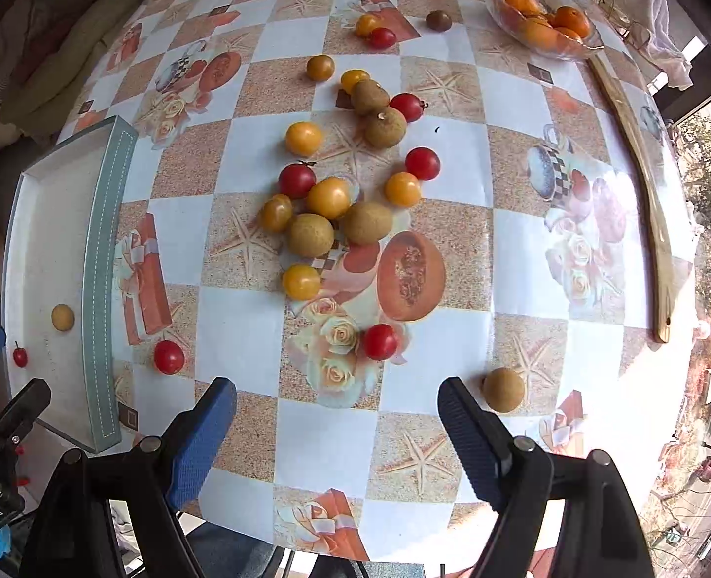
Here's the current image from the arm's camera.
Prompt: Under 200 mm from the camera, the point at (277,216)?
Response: yes

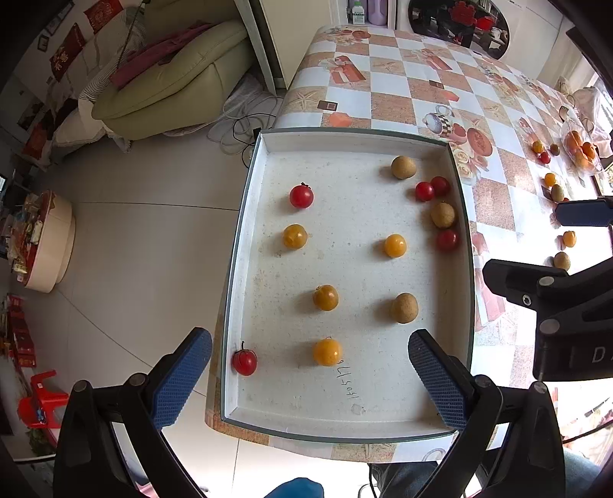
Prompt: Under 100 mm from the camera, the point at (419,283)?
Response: no

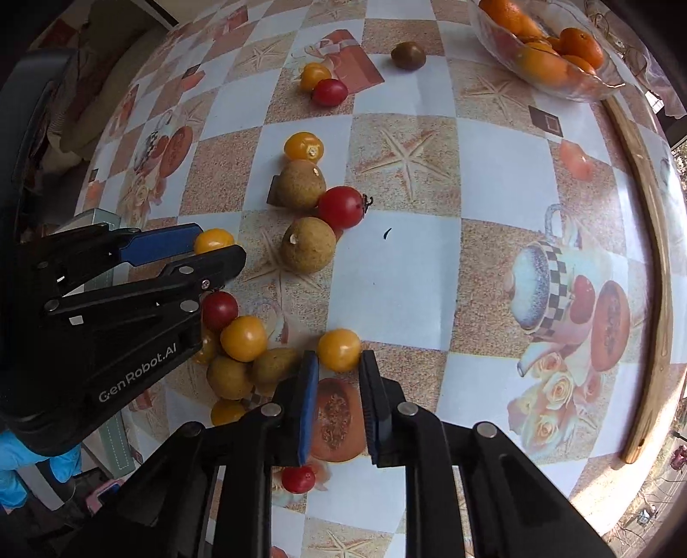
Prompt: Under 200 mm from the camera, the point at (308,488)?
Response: yes

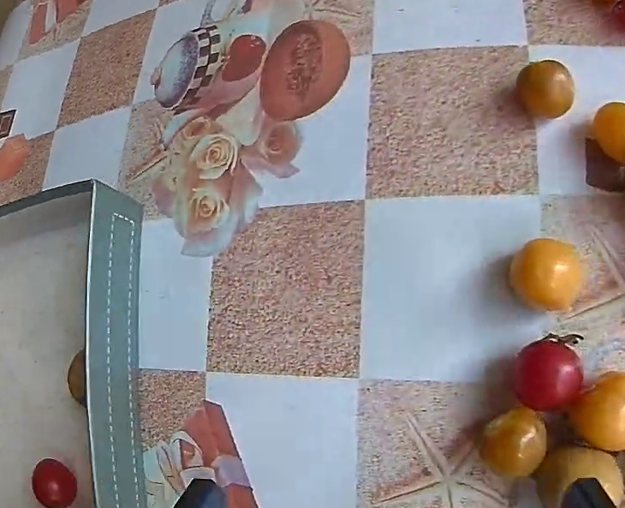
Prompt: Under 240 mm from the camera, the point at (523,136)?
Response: yes

